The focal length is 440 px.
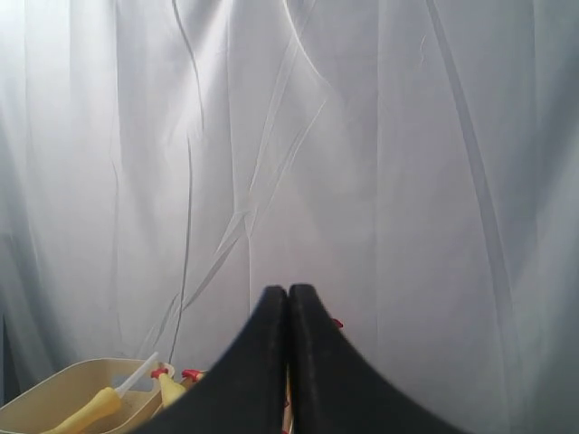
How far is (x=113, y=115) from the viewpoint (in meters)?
0.924

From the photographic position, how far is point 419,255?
0.811 meters

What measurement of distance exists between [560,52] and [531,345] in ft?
1.634

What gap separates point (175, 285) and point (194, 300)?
0.051 m

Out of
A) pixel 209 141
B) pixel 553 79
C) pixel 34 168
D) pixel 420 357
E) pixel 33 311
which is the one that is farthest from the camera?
pixel 33 311

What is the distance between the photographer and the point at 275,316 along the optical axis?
9.6 cm

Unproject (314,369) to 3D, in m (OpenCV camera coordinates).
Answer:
(0.004, 0.029, 0.076)

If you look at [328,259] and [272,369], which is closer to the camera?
[272,369]

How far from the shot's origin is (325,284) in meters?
0.848

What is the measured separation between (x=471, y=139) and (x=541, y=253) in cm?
22.7

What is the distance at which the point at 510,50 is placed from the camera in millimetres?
760

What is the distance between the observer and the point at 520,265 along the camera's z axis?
77.8 cm

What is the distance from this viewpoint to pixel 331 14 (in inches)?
32.23

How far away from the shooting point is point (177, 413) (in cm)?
6.4

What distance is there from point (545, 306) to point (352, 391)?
2.747 feet

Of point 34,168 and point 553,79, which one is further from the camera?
point 34,168

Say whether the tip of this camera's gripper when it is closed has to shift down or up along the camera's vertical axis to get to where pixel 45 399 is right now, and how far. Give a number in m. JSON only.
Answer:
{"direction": "down", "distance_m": 0.271}

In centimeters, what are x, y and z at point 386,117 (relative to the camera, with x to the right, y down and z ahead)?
(17.9, -14.5, 81.0)

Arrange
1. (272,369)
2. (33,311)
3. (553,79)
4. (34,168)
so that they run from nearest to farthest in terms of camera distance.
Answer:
(272,369)
(553,79)
(34,168)
(33,311)

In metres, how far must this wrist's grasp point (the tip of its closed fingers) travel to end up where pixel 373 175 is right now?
0.722

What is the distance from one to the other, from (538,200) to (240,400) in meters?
0.825

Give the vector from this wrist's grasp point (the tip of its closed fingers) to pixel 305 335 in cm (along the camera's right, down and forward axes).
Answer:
(0.4, -0.5, -3.2)

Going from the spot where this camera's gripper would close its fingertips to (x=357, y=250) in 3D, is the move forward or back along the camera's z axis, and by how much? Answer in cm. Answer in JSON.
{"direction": "forward", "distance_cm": 71.3}

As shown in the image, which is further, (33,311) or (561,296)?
(33,311)

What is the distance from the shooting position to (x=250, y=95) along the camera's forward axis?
860 mm

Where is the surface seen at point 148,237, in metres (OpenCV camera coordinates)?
(-0.287, 0.081, 0.920)

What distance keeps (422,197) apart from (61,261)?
76.0 cm
